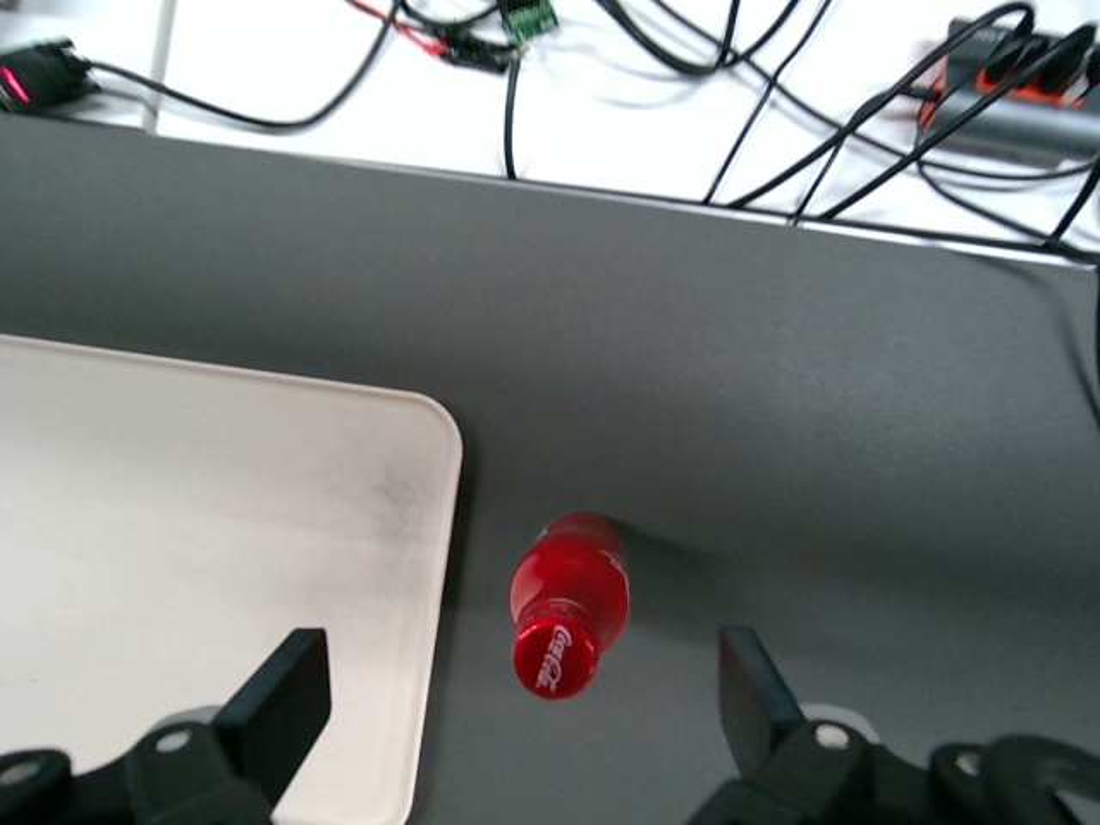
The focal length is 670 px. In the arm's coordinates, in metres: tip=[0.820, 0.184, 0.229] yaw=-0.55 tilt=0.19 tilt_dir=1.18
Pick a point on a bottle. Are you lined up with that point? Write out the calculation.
Bottle: pixel (568, 604)
Spot straight below the gripper: (543, 565)
Error right in the picture ≈ 0.010 m
Error up in the picture ≈ -0.007 m
Picture right, in the arm's axes = (cos(yaw), sin(yaw)) = (cos(-0.55), sin(-0.55)) = (0.853, -0.523)
Picture up, in the arm's axes = (-sin(yaw), cos(yaw)) = (0.523, 0.853)
Move = error right × picture right + error up × picture up = 0.010 × (0.853, -0.523) + (-0.007) × (0.523, 0.853) = (0.005, -0.011) m
Target = tip + move = (0.820, 0.184) + (0.005, -0.011) = (0.825, 0.173) m
Length of the move = √(0.005² + (-0.011)²) = 0.012 m
Lined up (within 0.02 m)? 0.012 < 0.02, so yes
